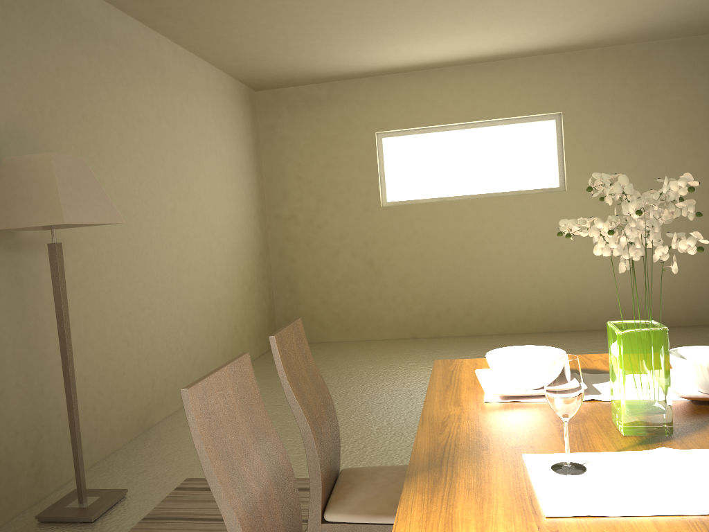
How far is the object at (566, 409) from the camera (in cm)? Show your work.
Endpoints: (570, 359), (580, 474)
Actual size ≈ 23.6 cm
Size in pixels = √((580 − 570)² + (474 − 359)²) = 115 px
Focal length ≈ 610 px
Depth = focal length × actual size ÷ size in pixels = 610 × 23.6 ÷ 115 = 125.2 cm
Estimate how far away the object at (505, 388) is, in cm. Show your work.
Endpoints: (476, 375), (578, 381)
Actual size ≈ 30.8 cm
Size in pixels = √((578 − 476)² + (381 − 375)²) = 102 px
Depth = focal length × actual size ÷ size in pixels = 610 × 30.8 ÷ 102 = 184.2 cm
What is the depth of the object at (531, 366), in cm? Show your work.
Endpoints: (486, 359), (567, 359)
Actual size ≈ 24.3 cm
Size in pixels = 567 − 486 = 81 px
Depth = focal length × actual size ÷ size in pixels = 610 × 24.3 ÷ 81 = 183.0 cm
